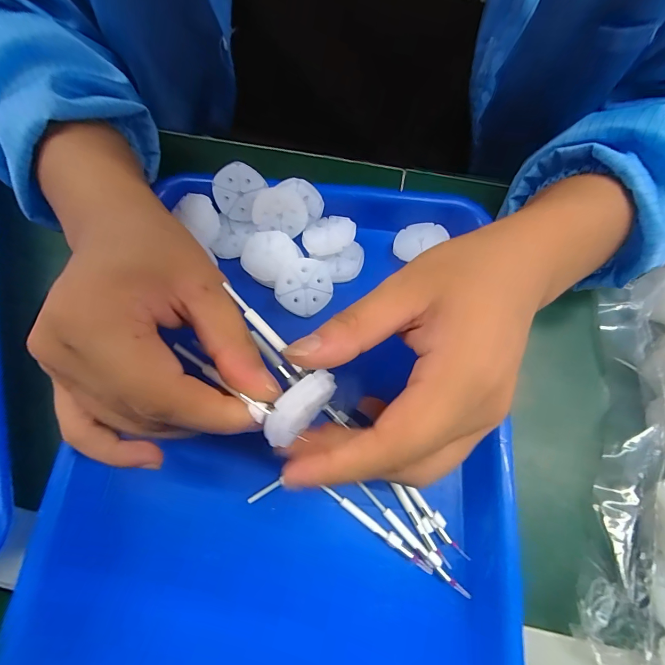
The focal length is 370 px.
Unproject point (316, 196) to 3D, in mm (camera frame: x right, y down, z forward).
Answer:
(-11, -96, 259)

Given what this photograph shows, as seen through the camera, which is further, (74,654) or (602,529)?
(602,529)

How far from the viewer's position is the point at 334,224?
263 millimetres

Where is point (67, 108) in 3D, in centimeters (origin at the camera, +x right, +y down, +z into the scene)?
(-15.0, -12.6, 20.6)

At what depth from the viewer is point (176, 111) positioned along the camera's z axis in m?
0.30

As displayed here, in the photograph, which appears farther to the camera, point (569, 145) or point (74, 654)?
point (569, 145)

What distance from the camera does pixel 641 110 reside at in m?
0.20

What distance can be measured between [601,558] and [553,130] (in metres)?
0.28

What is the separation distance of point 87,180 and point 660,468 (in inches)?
14.25

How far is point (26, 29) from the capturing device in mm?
218

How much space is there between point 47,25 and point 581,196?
33.3 centimetres

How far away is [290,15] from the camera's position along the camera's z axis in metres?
0.28

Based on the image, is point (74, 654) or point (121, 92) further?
point (121, 92)

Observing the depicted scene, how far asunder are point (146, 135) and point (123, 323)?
0.19m

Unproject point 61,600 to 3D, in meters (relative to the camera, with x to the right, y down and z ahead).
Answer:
(-0.139, 0.137, 0.186)

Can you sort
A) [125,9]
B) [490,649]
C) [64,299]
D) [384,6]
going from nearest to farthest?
[64,299]
[490,649]
[125,9]
[384,6]

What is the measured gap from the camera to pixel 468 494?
0.710 ft

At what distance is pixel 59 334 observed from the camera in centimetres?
13.5

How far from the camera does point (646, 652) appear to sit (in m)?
0.18

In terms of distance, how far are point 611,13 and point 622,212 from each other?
10.9cm

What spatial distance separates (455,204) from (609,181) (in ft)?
0.28

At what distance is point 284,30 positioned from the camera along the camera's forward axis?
0.29 m

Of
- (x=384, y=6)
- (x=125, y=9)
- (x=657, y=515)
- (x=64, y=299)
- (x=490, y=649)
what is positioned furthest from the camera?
(x=384, y=6)
